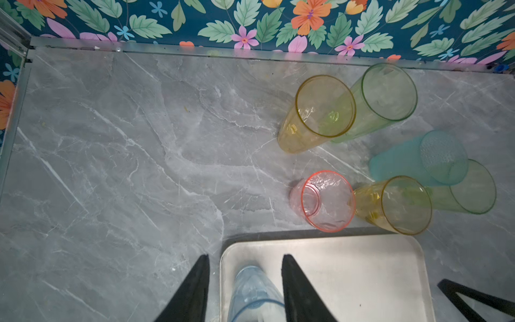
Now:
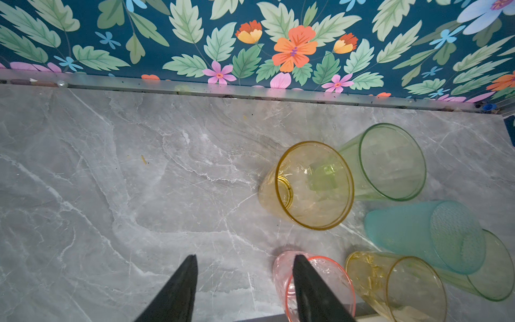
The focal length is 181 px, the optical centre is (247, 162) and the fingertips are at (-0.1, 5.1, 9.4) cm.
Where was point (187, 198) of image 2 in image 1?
[220, 139]
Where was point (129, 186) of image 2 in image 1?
[176, 129]
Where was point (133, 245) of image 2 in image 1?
[180, 172]
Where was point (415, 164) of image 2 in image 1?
[409, 95]
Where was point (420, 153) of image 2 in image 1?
[414, 89]
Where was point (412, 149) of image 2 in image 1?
[406, 84]
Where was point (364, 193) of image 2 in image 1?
[364, 124]
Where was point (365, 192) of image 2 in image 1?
[366, 123]
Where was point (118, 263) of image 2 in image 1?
[170, 185]
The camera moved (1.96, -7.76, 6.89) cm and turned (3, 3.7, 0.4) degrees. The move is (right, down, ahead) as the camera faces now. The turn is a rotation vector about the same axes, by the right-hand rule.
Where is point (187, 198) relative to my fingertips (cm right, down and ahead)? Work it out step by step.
Match in image 1: (220, 139)
Lens distortion: small, but non-square pixels can throw off triangulation
Depth by eye ≈ 29.3 cm
Right of the camera ≈ -9.8 cm
Down from the camera ≈ 5.4 cm
From the fingertips = (right, down, depth) - fingertips = (-9.8, 5.4, 29.3) - (-0.1, 5.1, 9.4) = (-9.7, 0.3, 19.9) cm
Between the fingers? no
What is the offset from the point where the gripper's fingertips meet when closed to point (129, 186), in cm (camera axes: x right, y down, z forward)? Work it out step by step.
Match in image 1: (176, 129)
Lens distortion: small, but non-square pixels can throw off triangulation
Depth by eye ≈ 28.5 cm
Right of the camera ≈ -18.5 cm
Down from the camera ≈ 3.5 cm
From the fingertips = (right, down, depth) - fingertips = (-18.5, 3.5, 28.5) - (-0.1, 5.1, 9.4) = (-18.4, -1.6, 19.1) cm
Between the fingers? no
